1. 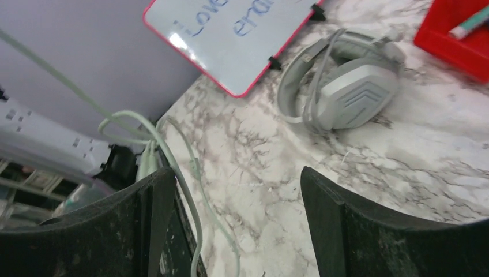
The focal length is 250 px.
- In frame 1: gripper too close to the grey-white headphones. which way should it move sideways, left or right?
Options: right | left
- left
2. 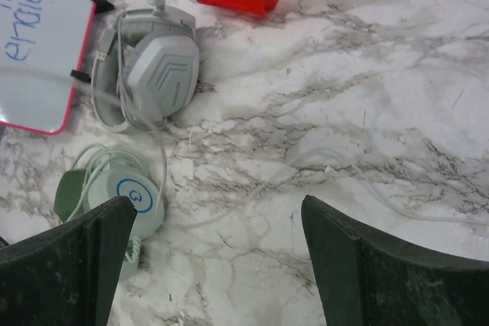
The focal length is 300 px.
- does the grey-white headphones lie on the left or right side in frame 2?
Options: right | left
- left
